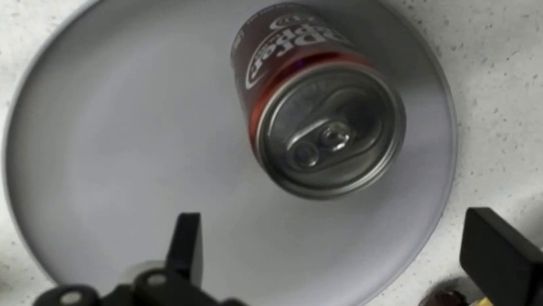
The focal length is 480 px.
The distance from the camera to the plate located at 124,141 comes out to 27.5cm.
The distance from the camera to the point at 391,100 is 17.3cm.
The point at 131,175 appears at a camera distance of 28.5cm.
The distance separating the point at 46,217 and the point at 31,292 is roughly 7.2cm.
The segment joining the point at 536,117 and the plate located at 124,141 has a length of 25.3cm.
Along the optical axis, the point at 442,276 is offset behind the point at 31,292 by 5.2cm.
The point at 46,217 lies at roughly 28.2cm from the camera.
The point at 536,117 appears at a camera distance of 31.5cm.
